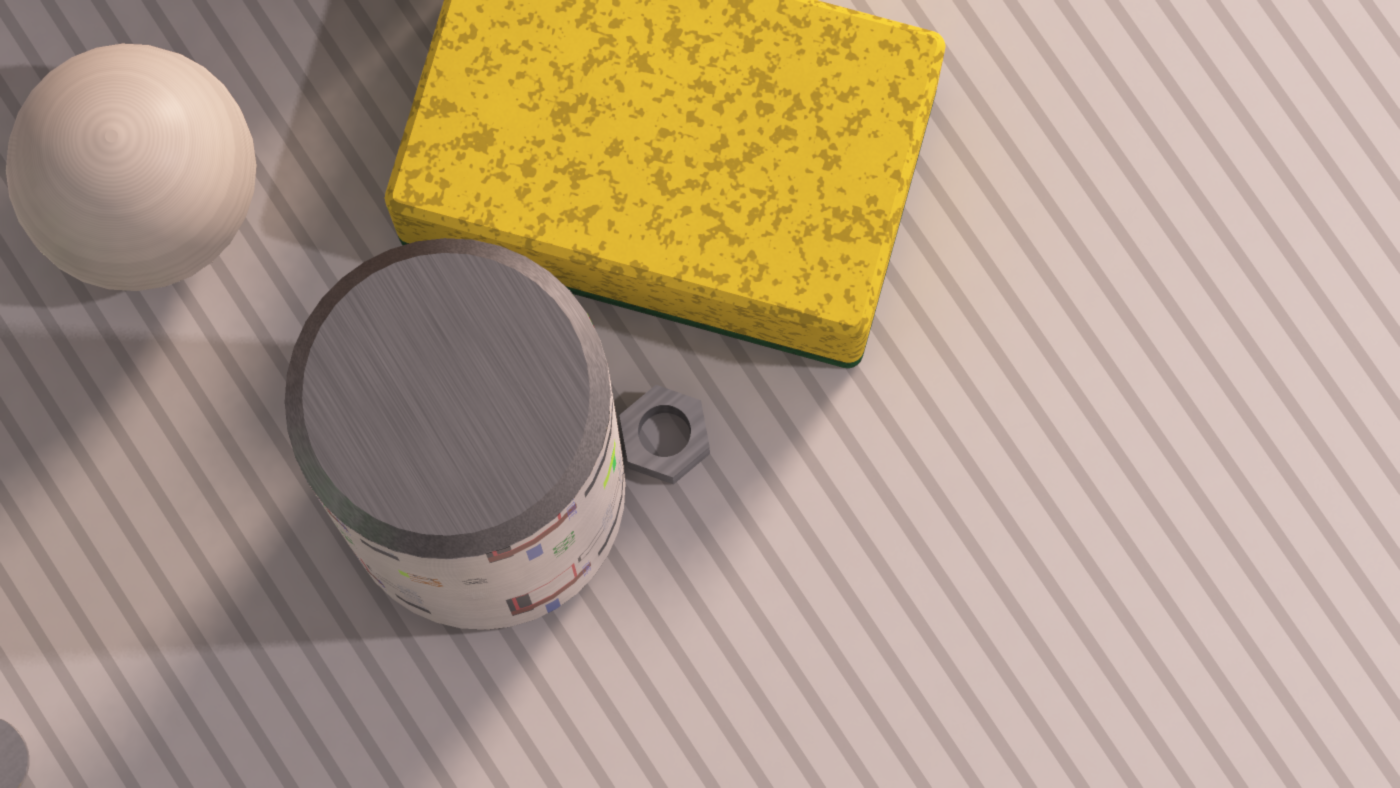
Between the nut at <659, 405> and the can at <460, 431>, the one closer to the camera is the can.
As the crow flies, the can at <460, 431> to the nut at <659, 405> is 0.121 m.
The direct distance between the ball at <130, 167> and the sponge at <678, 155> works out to 0.123 m.
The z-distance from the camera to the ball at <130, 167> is 0.827 m.
